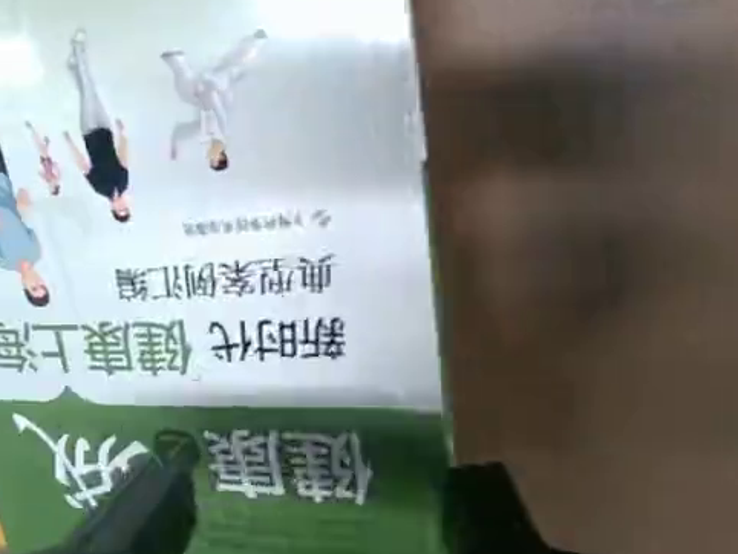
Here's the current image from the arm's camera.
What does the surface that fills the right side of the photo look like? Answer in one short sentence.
It is a plain brown surface, somewhat blurry.
need distance pixel (x=435, y=16) to pixel (x=271, y=404)
(in inches) A rough figure will do. Return JSON.
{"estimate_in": 5}
What's the depth of pixel (x=435, y=16) in this frame (inches)? A rough figure will do. Return JSON.
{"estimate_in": 6}
Does pixel (x=398, y=14) or the green book at (x=187, y=221) sit farther from the camera? Return JSON.
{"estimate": "green book at (x=187, y=221)"}
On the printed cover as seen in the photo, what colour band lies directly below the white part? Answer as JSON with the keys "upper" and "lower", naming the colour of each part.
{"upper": "white", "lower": "green"}
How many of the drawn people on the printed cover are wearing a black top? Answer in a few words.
One person
What's the 3D distance pixel (x=446, y=449) to the green book at (x=187, y=221) (inches)? A rough figure will do. Return JSON.
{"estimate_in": 4}
